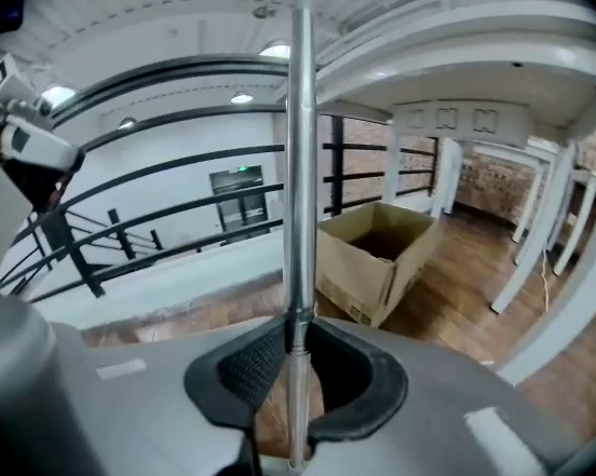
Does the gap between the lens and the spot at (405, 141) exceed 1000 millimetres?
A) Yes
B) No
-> A) Yes
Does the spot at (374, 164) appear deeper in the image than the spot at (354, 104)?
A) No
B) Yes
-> B) Yes
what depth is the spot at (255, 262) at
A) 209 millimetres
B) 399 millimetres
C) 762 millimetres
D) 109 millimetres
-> C) 762 millimetres
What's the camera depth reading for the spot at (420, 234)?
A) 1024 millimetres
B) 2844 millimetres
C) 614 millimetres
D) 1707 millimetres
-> C) 614 millimetres
